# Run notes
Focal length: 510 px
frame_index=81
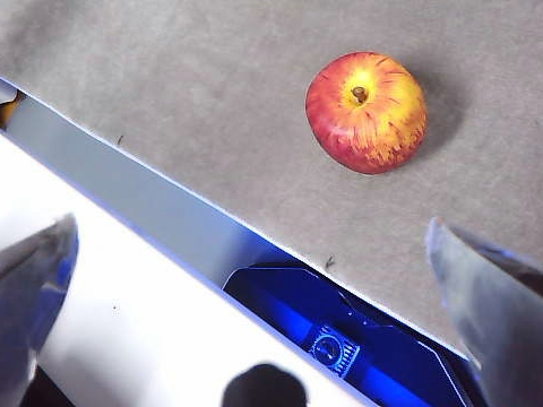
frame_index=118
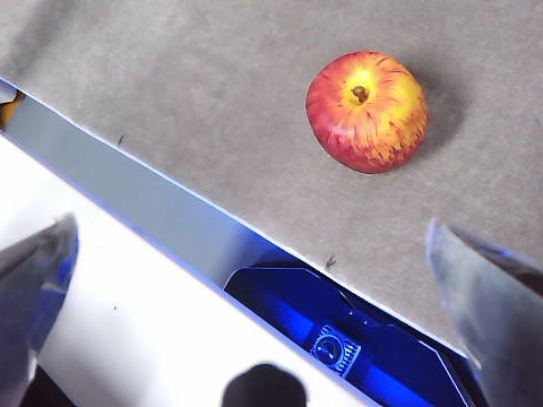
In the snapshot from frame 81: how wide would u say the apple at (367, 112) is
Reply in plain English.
My estimate is 0.08 meters.
